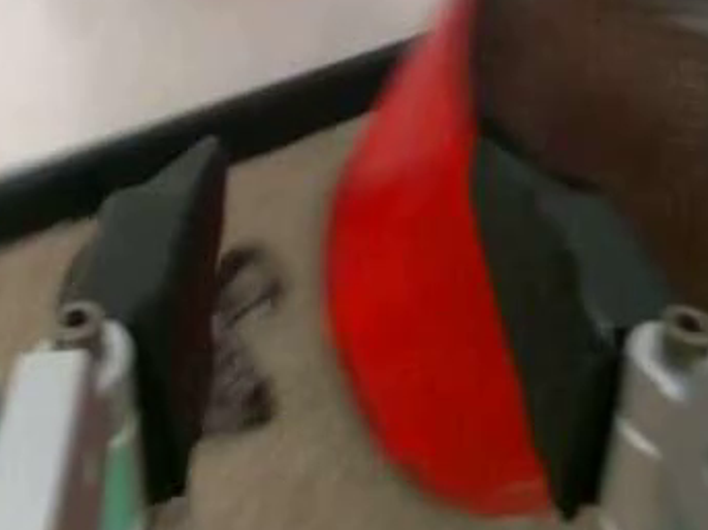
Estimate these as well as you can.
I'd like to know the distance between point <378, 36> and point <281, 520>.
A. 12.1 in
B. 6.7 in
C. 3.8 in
A

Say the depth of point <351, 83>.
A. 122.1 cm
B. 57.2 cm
B

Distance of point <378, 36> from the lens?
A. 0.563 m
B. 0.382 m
A

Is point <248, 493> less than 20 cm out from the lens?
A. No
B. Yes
A

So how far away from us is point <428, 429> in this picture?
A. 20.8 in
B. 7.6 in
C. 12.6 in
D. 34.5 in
C

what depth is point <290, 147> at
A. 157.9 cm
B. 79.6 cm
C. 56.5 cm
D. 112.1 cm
C

